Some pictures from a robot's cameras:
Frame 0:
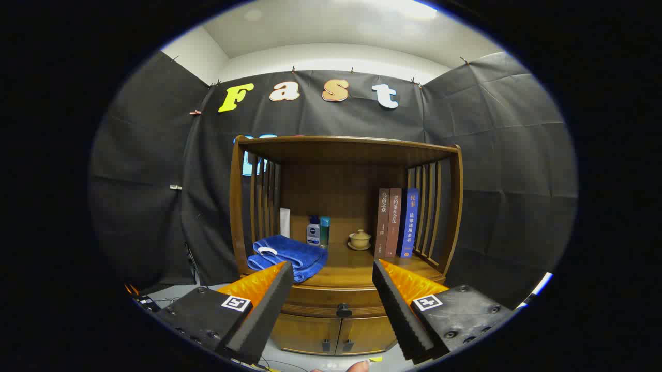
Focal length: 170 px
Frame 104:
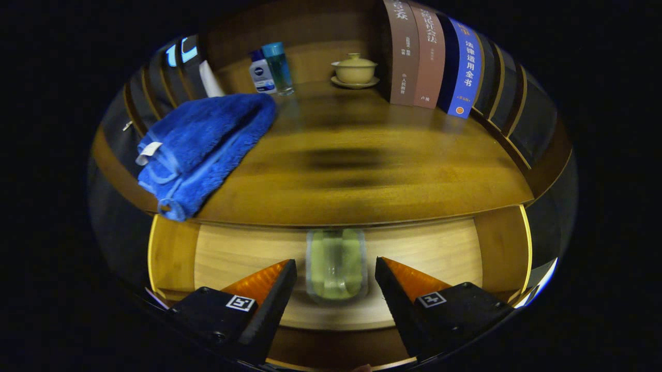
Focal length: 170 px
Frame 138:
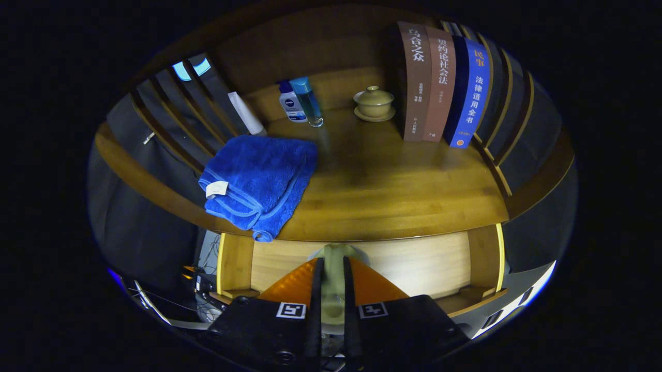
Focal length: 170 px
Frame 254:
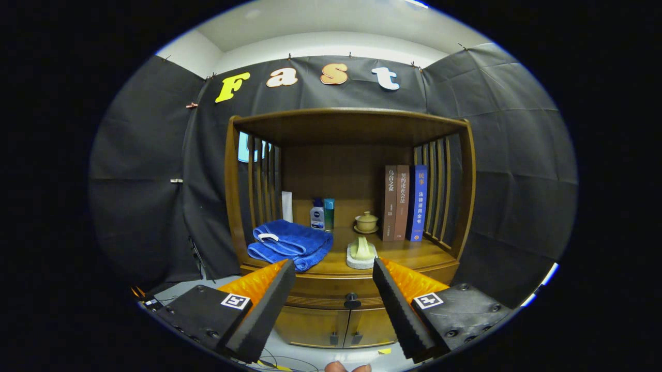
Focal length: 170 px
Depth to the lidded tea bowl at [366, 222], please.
about 22.2 inches
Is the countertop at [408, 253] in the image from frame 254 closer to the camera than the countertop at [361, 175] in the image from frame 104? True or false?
false
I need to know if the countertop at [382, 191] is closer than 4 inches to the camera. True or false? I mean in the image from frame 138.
false
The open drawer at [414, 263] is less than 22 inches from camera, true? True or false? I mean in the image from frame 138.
true
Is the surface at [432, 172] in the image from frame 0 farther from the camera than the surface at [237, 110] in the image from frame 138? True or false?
true
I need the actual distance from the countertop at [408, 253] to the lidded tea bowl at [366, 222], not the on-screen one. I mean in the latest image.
about 7.8 inches
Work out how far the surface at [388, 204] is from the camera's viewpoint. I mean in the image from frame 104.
about 4.6 inches
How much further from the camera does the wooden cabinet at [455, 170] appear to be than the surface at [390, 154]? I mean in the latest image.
about 6.7 inches
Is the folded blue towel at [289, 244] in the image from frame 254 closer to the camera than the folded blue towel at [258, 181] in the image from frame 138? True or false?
false
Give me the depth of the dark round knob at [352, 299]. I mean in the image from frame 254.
about 11.7 inches
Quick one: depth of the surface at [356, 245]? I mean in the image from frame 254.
about 15.7 inches
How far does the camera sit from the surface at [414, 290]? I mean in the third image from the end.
about 3.0 inches
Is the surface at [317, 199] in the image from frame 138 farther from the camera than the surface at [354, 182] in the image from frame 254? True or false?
false
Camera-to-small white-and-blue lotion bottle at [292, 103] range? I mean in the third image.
about 12.3 inches
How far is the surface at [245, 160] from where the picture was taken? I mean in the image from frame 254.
about 36.4 inches
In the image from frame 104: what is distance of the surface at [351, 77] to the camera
about 8.4 inches
